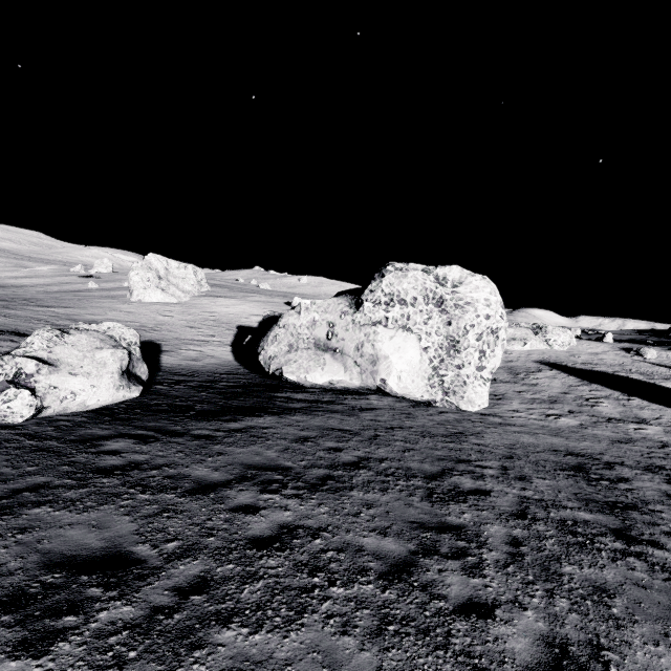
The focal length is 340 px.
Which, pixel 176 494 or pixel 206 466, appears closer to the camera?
pixel 176 494

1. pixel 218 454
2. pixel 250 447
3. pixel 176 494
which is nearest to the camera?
pixel 176 494

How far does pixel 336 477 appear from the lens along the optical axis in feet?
27.4

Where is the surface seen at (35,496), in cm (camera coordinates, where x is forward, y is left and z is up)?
(596, 533, -286)

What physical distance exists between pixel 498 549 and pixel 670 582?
299 centimetres

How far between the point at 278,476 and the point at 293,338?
12.6 meters

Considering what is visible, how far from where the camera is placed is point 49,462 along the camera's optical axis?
285 inches

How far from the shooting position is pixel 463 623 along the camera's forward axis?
14.8ft

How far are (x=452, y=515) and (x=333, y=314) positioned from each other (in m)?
12.9

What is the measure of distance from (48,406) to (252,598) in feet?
29.0

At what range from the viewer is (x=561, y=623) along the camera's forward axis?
4.74m

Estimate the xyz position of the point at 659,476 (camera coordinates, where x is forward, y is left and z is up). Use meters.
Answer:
(11.34, -10.96, -4.76)

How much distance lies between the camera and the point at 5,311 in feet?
104

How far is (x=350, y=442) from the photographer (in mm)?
10977

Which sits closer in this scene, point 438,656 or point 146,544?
point 438,656

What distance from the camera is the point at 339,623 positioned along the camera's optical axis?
4246 millimetres

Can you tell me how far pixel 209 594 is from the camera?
4.39m

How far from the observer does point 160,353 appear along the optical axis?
27.9 metres

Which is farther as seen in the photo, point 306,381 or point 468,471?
point 306,381

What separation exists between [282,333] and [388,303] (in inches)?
284

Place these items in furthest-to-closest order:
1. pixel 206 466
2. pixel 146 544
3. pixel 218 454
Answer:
pixel 218 454 > pixel 206 466 > pixel 146 544

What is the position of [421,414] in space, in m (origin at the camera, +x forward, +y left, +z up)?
(15.73, -4.05, -3.71)

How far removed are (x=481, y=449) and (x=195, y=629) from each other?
10514mm
